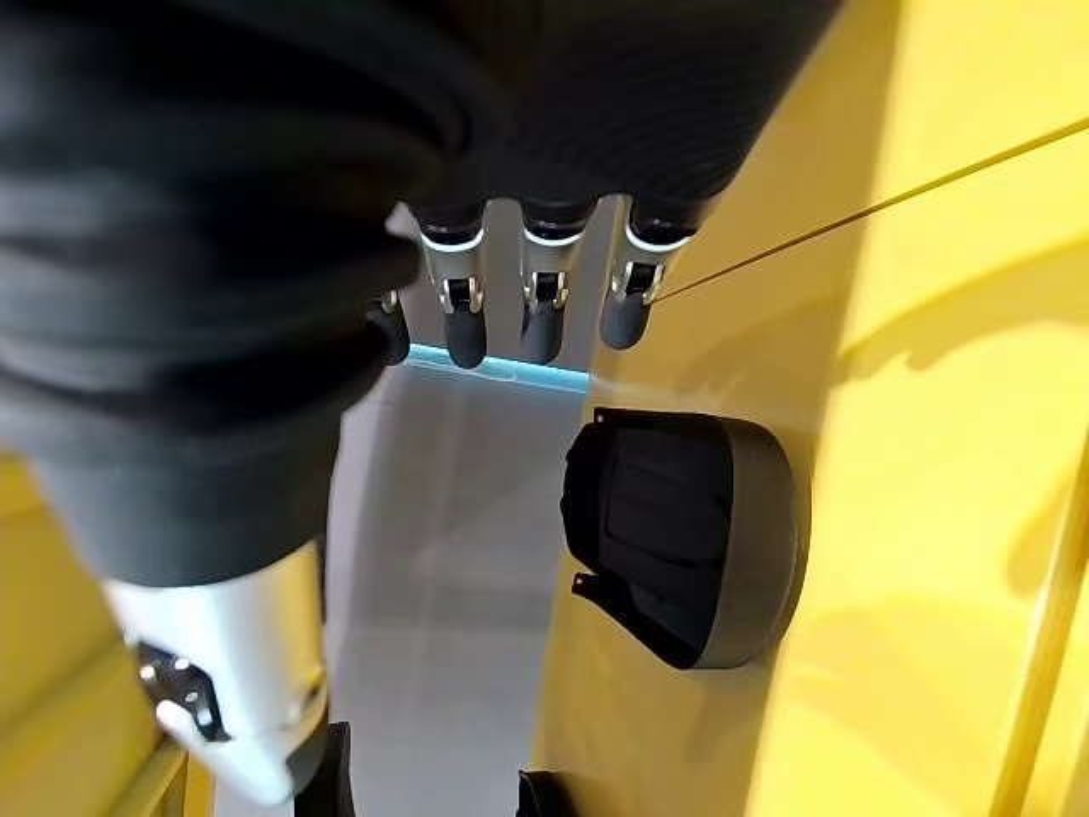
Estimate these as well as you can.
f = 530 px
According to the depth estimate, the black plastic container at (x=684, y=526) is 412 mm from the camera.
